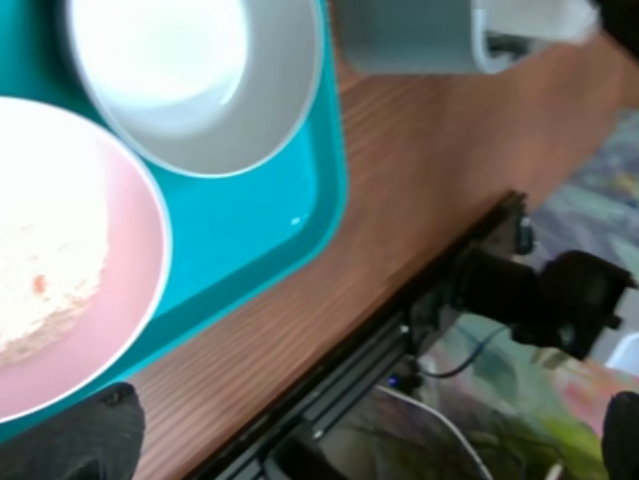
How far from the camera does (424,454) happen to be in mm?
1276

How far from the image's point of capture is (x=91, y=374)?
9.20 inches

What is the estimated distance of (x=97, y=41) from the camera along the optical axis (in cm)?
22.5

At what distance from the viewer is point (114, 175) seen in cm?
21.3

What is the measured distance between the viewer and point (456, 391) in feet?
4.888

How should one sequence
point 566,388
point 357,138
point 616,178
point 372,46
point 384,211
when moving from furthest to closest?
point 566,388
point 616,178
point 384,211
point 357,138
point 372,46

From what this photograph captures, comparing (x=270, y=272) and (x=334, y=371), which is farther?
(x=334, y=371)

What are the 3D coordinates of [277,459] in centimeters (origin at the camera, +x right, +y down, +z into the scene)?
(-3.0, 15.8, 36.1)

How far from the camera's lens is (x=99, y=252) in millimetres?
237

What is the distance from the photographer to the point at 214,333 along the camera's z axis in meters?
0.324

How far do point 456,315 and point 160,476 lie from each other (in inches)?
11.87

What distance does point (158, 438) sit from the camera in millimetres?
315

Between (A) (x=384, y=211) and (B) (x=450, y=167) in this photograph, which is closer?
(A) (x=384, y=211)

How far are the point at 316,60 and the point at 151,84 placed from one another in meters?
0.082

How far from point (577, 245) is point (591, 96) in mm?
381

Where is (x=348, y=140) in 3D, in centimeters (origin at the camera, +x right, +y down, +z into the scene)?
(2.2, -7.3, 36.0)

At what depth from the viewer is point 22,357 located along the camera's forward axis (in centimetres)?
23.1

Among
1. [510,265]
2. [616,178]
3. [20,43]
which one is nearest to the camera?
[20,43]

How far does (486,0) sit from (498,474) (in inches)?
48.81

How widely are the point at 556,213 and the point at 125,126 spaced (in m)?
0.945

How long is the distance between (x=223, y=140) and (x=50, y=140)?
0.081 meters

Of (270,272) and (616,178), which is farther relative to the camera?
(616,178)

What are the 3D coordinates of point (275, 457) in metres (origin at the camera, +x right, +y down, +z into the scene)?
(-0.031, 0.157, 0.361)
